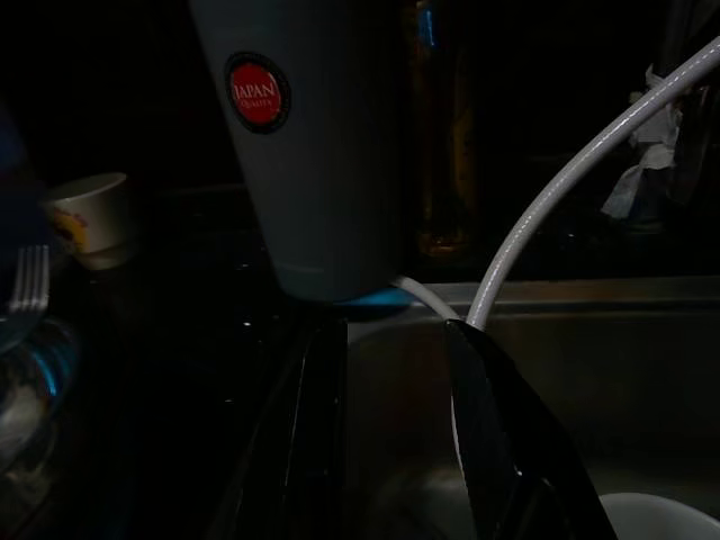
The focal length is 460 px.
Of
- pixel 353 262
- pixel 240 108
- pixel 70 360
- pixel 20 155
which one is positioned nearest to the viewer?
pixel 70 360

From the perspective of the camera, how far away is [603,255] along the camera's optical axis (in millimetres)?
354

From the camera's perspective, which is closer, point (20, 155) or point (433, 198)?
point (433, 198)

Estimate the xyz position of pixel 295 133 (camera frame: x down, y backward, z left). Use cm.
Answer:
(-7.6, -28.3, 4.0)

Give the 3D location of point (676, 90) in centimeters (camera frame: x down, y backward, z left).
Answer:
(-8.0, -22.1, -15.6)

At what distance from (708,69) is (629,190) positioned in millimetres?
137

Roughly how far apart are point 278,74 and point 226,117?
5.8 cm

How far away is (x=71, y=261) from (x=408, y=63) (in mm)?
393

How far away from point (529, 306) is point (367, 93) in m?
0.20

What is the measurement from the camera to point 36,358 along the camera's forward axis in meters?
0.21

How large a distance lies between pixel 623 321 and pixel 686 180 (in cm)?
10.8

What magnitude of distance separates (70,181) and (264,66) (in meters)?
0.36

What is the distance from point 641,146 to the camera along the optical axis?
330 mm

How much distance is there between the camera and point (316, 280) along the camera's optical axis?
34.1 cm

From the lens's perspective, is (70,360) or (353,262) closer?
(70,360)

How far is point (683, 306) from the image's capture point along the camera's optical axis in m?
0.33

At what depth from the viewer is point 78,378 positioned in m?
0.20

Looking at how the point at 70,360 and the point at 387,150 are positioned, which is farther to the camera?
the point at 387,150

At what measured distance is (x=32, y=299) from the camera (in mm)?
241

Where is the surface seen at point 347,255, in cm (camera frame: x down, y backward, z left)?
(0.1, -33.3, 0.9)

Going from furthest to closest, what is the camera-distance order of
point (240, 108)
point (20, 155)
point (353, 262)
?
point (20, 155) → point (353, 262) → point (240, 108)

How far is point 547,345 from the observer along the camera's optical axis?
0.36 m

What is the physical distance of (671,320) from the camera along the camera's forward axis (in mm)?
327
